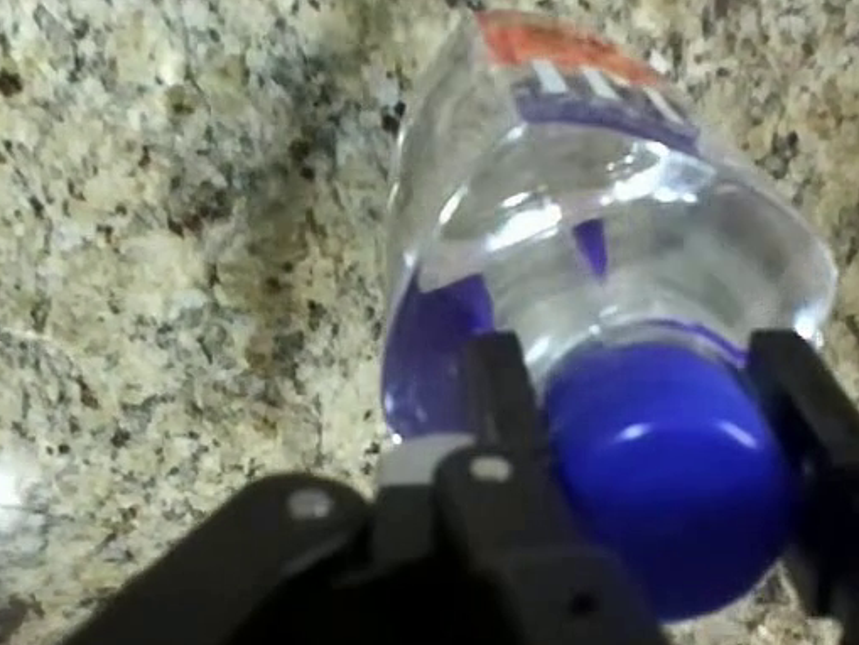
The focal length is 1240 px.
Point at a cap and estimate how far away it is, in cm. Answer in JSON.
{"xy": [672, 466], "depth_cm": 13.6}
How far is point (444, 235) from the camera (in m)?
0.179
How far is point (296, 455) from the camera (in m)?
0.377
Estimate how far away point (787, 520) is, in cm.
14.3
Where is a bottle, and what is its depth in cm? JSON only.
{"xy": [589, 235], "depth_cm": 16.8}
